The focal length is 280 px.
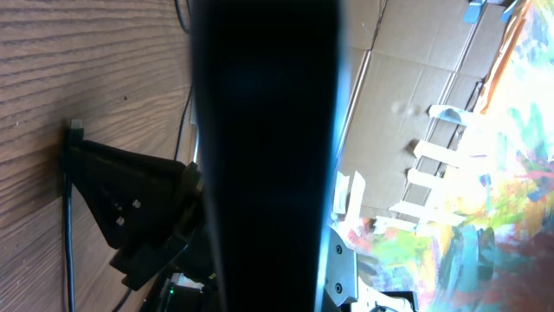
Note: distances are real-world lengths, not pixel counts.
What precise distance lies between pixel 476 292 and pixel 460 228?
16.06 inches

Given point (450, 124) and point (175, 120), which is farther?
point (450, 124)

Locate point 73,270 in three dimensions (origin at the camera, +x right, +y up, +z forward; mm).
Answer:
(-177, -99, 241)

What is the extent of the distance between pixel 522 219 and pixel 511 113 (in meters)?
0.497

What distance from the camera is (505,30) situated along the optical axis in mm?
891

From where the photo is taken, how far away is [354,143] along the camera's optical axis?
102.8 centimetres

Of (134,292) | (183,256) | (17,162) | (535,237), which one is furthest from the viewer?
(535,237)

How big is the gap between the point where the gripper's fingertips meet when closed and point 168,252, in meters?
0.124

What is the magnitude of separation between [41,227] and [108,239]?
0.149ft

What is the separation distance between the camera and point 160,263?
193 millimetres

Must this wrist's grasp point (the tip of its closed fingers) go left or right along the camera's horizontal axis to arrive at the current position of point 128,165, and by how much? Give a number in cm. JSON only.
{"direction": "left", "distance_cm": 11.0}

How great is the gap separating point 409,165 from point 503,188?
412 millimetres

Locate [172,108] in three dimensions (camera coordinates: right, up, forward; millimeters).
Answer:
(-163, 74, 436)

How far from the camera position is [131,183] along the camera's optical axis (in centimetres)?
20.0

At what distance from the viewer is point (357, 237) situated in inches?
47.00

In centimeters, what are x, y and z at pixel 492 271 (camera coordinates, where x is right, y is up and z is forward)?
(98.7, -52.7, 127.5)

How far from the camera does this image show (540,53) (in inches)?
36.09

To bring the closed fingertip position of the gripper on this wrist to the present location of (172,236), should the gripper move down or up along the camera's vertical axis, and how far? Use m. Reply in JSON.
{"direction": "down", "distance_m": 0.020}

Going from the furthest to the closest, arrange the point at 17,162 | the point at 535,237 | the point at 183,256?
the point at 535,237 → the point at 183,256 → the point at 17,162

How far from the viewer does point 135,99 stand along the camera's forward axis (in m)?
0.303

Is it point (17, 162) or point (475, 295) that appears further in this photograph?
point (475, 295)

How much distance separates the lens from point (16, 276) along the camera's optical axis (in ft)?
0.607

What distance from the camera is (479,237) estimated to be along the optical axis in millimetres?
1199

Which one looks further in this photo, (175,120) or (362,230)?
(362,230)

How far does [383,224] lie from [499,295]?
0.744 metres

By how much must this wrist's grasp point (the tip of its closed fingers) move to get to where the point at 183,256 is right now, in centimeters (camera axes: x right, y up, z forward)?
(-7.0, -4.0, 11.4)
